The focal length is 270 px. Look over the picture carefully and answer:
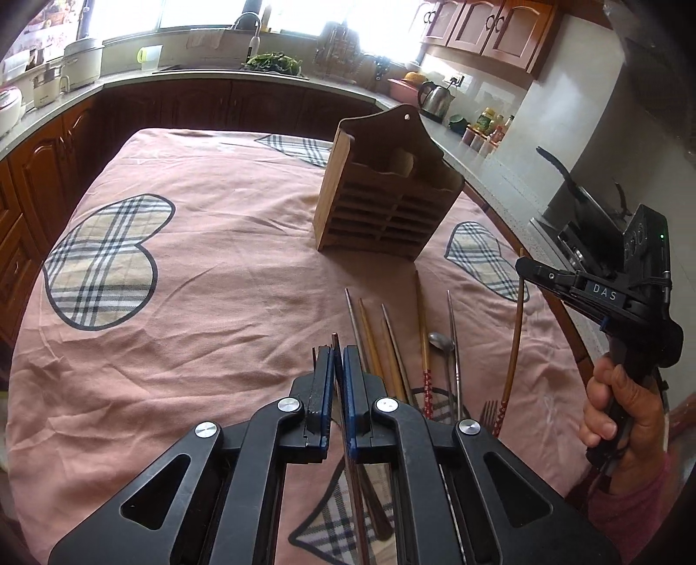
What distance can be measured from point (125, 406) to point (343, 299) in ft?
0.740

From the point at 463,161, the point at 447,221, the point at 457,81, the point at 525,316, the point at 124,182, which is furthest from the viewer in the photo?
the point at 457,81

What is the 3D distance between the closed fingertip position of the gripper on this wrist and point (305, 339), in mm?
104

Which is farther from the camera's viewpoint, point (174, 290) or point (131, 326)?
point (174, 290)

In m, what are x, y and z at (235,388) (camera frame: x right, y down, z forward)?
(-0.074, 0.077, 0.181)

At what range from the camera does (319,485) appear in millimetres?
154

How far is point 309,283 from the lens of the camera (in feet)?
0.899

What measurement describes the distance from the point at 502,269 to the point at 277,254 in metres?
0.386

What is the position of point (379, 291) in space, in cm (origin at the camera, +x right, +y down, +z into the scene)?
(4.9, 0.7, 29.6)

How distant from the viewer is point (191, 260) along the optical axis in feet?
0.793

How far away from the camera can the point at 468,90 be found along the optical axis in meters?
1.130

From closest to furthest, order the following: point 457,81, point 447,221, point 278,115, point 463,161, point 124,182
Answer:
point 124,182 → point 447,221 → point 463,161 → point 278,115 → point 457,81

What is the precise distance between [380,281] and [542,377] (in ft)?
0.886

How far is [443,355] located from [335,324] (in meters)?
0.120

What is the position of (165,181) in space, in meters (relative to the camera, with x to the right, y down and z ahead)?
(-0.244, -0.149, 0.311)

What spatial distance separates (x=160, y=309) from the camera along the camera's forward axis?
20.0 centimetres

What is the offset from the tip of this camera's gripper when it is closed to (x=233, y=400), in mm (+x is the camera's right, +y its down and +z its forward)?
(-74, 50, 44)

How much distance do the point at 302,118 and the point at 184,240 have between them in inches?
46.00

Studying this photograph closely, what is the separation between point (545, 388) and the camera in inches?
10.38

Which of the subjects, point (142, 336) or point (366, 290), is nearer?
point (142, 336)

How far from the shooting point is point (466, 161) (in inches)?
28.25

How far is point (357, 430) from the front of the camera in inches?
2.64

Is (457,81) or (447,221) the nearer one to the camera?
(447,221)

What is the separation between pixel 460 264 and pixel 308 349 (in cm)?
28.6

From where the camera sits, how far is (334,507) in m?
0.145

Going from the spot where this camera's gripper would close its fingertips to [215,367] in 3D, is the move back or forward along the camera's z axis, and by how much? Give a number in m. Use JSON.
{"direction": "forward", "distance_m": 0.056}

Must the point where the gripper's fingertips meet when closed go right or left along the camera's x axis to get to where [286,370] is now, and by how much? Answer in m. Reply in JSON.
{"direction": "left", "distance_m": 0.038}
